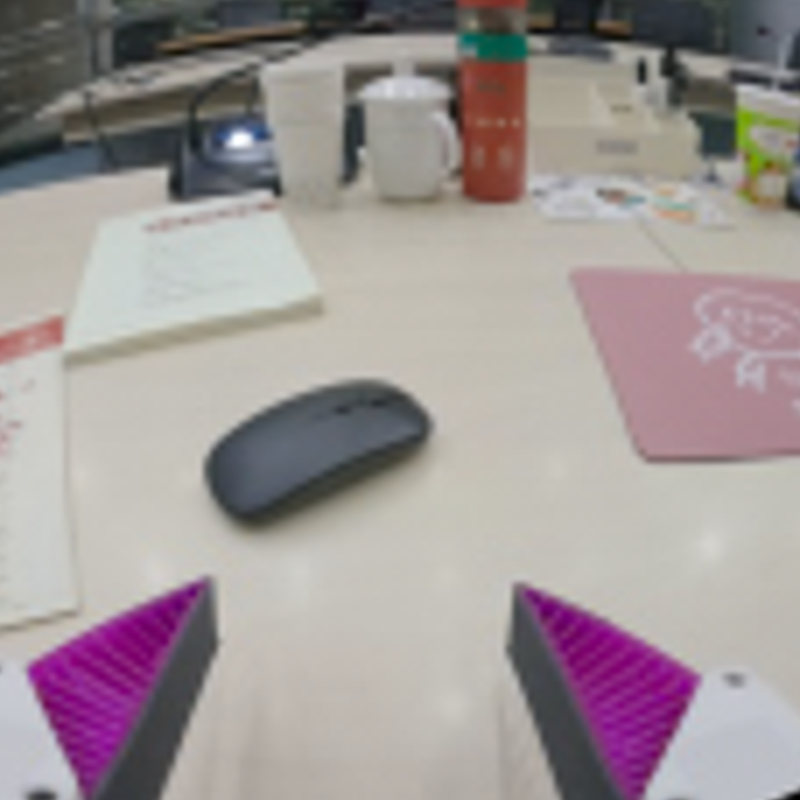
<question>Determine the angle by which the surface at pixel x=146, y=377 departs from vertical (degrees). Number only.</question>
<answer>90</answer>
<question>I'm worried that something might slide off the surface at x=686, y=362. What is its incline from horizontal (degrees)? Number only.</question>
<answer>1</answer>
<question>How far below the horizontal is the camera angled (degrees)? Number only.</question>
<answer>38</answer>
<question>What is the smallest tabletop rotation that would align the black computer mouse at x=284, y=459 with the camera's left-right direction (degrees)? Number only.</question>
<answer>31</answer>
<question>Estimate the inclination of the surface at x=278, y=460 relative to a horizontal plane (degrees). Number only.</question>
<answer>17</answer>
